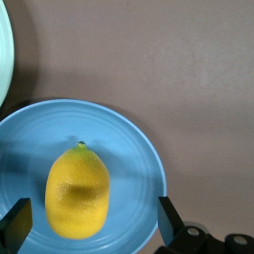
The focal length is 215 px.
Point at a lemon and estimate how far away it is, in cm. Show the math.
Pixel: (77, 194)
Opposite edges: (74, 239), (80, 142)
Span in the image = sqrt((80 - 74)^2 + (239 - 142)^2) = 97 px
Actual span ≈ 8.7 cm
Distance = focal length * actual span / span in the image = 215 * 8.7 / 97 = 19.3 cm
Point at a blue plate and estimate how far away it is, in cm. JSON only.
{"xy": [124, 149], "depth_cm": 22.3}
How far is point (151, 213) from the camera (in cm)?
22.9
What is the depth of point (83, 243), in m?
0.247
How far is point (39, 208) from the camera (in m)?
0.241
